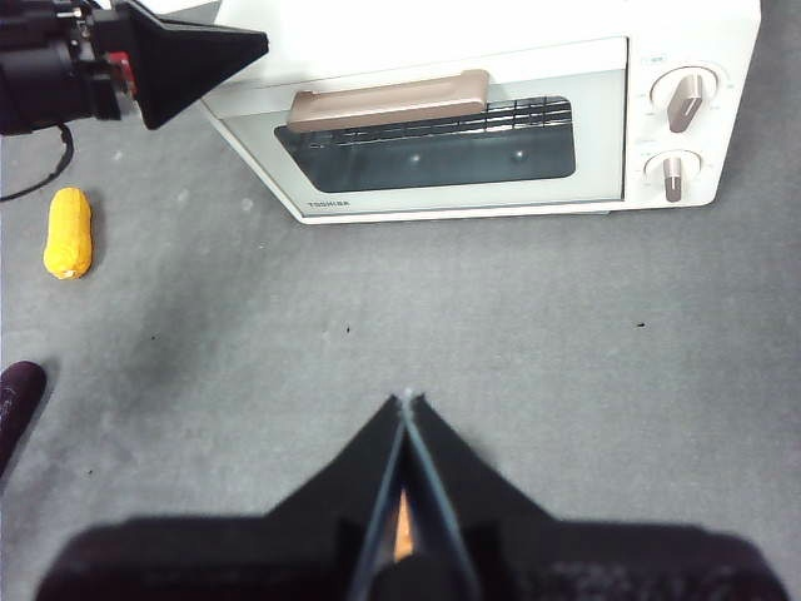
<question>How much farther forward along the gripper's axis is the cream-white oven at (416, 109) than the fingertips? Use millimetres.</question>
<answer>around 255 millimetres</answer>
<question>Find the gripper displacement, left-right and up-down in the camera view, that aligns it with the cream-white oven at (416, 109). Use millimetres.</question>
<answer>4 millimetres to the right; 55 millimetres up</answer>
